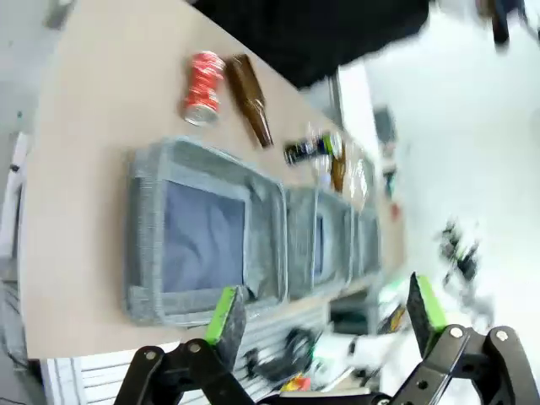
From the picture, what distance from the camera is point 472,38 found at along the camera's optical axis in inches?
84.56

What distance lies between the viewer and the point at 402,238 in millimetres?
2737

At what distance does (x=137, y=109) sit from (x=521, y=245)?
379.2cm

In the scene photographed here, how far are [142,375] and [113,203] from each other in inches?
12.38

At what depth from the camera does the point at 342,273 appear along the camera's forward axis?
0.824 m

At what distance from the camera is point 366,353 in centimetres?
93.5

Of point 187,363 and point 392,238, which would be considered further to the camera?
point 392,238

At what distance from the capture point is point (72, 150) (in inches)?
12.03

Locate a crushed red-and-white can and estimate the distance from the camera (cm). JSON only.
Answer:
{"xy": [202, 86], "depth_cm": 46.1}

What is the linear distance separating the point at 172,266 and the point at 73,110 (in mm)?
248

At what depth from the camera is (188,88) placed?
482mm

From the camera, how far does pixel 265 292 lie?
540mm

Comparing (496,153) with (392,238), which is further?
(496,153)

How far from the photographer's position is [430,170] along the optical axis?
134.28 inches

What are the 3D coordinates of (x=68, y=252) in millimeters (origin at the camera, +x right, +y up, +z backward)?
(-226, -51, -289)

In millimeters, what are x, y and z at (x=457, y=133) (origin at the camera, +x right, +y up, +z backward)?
(2307, 904, -3202)

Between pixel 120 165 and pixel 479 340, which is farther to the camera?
pixel 120 165

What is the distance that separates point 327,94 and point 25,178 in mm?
1337
